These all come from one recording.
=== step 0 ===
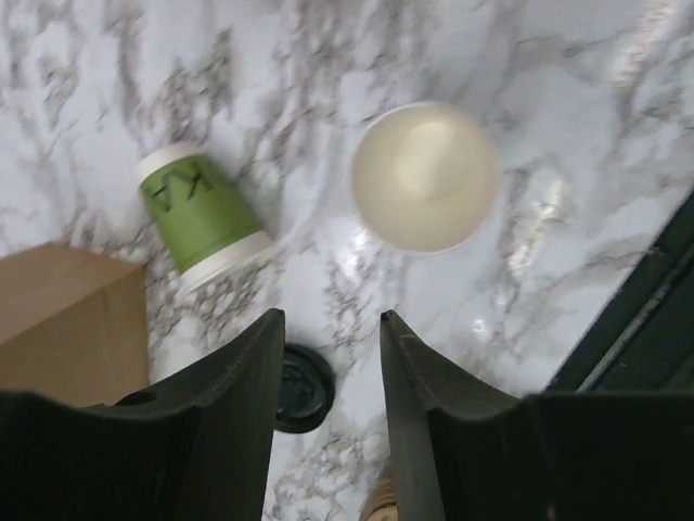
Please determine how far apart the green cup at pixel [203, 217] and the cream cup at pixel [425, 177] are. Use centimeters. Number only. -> 18.2
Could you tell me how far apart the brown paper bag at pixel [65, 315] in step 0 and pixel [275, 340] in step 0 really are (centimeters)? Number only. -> 31.8
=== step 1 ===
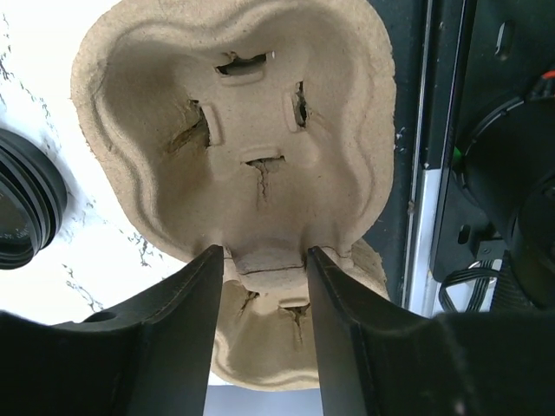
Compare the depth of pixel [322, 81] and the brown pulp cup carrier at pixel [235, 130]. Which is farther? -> brown pulp cup carrier at pixel [235, 130]
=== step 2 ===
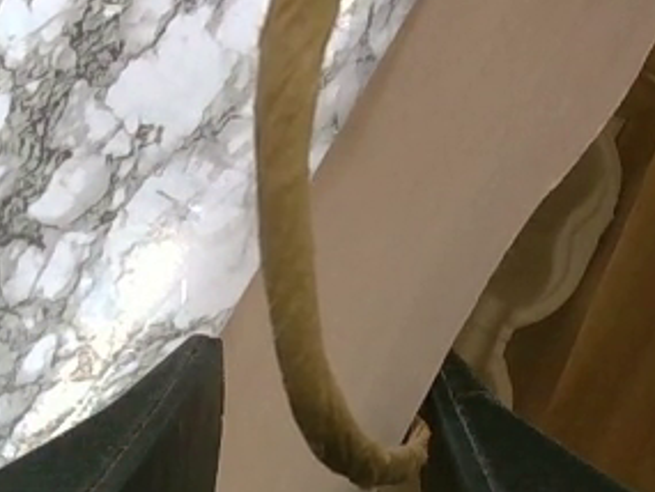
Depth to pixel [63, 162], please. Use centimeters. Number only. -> 40.7
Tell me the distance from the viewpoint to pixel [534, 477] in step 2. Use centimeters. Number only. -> 8.8
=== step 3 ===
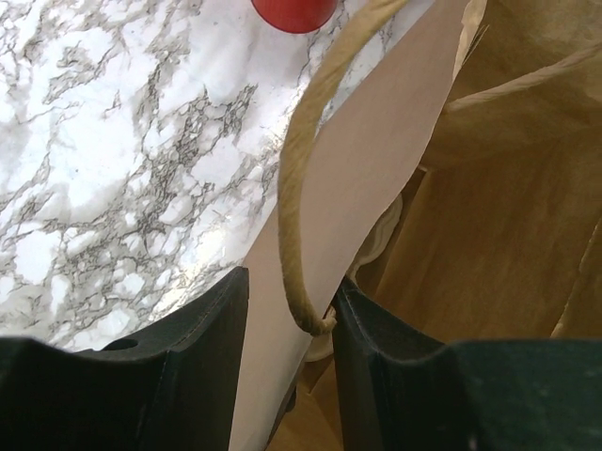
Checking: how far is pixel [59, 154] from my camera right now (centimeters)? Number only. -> 38.1
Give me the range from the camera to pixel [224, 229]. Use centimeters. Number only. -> 40.8
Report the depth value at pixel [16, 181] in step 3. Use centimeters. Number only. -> 37.3
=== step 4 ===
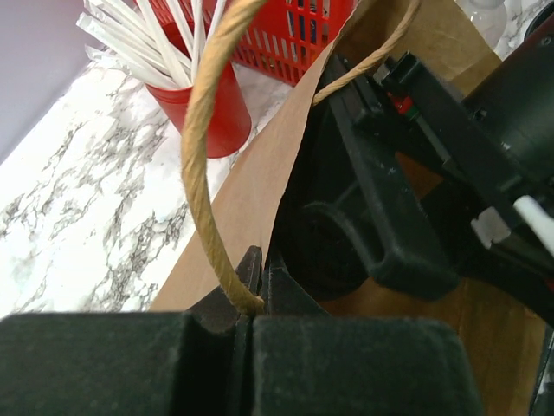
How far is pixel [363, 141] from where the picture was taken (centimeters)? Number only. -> 10.2
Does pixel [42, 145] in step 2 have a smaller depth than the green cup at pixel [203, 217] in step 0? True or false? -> False.
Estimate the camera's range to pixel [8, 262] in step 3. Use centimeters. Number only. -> 37.0
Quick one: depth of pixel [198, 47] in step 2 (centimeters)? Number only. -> 41.5
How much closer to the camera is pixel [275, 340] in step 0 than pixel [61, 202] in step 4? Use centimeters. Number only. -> 39.0
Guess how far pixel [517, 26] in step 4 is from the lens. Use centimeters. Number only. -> 52.3
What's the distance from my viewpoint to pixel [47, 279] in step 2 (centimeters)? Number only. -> 40.6
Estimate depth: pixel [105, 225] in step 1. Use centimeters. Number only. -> 23.6
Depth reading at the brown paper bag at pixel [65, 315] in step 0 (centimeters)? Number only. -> 35.6
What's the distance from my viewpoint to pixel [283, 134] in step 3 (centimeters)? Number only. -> 42.0
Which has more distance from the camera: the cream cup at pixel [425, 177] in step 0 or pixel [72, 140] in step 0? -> pixel [72, 140] in step 0
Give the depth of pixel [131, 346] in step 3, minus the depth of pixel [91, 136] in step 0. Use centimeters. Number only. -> -33.8
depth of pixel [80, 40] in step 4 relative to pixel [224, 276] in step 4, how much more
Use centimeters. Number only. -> 50.6
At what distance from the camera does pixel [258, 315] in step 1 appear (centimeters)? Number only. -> 22.4
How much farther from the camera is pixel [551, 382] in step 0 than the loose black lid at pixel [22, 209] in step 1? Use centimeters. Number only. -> 20.9
